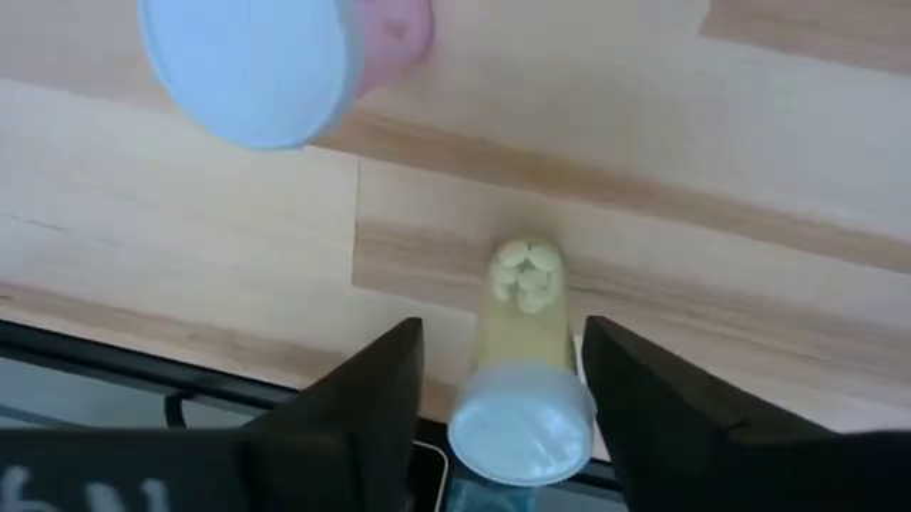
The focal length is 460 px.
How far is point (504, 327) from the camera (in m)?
0.099
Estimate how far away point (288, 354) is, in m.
0.156
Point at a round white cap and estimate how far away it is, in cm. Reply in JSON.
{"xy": [258, 59], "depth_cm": 5.3}
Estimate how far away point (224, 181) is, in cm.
12.6
